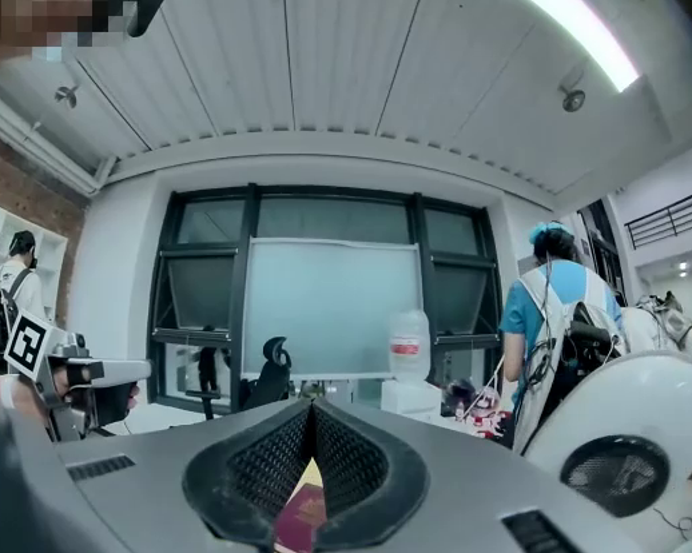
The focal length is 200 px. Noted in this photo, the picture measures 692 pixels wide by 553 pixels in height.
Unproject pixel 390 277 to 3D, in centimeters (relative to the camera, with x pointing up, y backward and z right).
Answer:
(-0.4, -188.6, 41.7)

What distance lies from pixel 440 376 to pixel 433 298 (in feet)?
2.937

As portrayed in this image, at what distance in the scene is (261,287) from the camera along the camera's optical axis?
5.465 ft

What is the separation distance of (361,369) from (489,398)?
1.213 meters

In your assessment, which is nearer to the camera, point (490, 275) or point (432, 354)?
point (432, 354)

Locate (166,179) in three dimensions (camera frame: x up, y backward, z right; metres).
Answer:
(1.033, -1.483, -1.739)

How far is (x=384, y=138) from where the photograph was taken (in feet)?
5.632

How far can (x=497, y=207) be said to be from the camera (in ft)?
6.594

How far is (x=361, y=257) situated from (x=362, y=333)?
2.271 ft

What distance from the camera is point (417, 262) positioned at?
194.0cm

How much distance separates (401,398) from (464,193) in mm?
2068

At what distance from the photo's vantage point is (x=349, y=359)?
1650 millimetres

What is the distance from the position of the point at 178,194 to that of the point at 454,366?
3.565 metres

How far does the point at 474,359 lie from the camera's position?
6.623ft

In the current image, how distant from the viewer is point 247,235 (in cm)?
166.3

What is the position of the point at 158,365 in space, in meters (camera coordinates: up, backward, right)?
(-0.827, -1.345, -1.802)

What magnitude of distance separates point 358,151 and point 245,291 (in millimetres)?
1578

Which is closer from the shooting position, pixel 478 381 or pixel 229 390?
pixel 229 390

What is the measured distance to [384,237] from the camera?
6.819 feet

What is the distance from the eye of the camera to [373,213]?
6.969 ft

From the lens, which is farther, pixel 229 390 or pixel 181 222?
pixel 181 222
